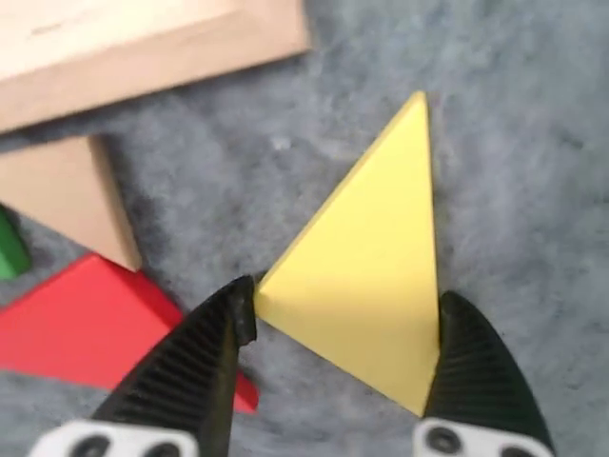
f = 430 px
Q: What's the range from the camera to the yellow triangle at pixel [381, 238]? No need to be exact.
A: 10 centimeters
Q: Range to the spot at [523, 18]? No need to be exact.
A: 9 centimeters
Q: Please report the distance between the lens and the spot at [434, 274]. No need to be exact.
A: 11 centimeters
